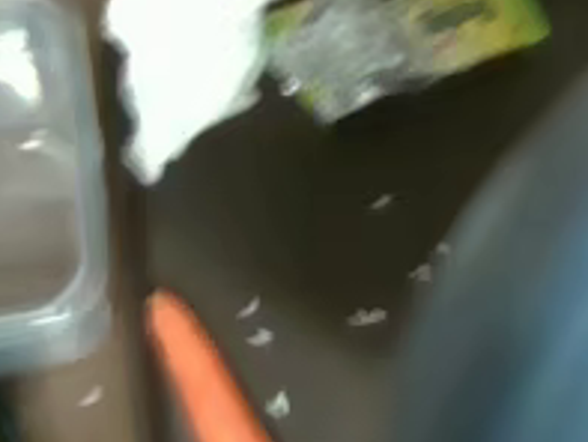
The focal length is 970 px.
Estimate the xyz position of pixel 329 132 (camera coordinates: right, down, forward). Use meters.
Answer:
(0.019, -0.043, 0.472)

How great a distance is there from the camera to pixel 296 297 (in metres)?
0.444

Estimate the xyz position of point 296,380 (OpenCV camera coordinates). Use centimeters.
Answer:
(0.3, 7.0, 43.1)

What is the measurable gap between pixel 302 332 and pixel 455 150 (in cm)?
11.7

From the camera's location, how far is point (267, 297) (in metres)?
0.444

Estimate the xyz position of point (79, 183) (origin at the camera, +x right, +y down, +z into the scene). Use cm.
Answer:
(-7.9, -1.4, 37.7)

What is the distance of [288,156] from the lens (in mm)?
467

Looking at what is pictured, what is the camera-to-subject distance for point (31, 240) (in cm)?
45.2

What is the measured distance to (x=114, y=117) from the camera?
466 mm

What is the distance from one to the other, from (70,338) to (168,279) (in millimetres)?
50

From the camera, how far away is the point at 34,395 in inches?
16.85

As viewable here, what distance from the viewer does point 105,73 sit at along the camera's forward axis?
1.553 ft

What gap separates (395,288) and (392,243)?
0.071 feet

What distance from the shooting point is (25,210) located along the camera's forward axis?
45.6 cm

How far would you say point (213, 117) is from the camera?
18.51 inches
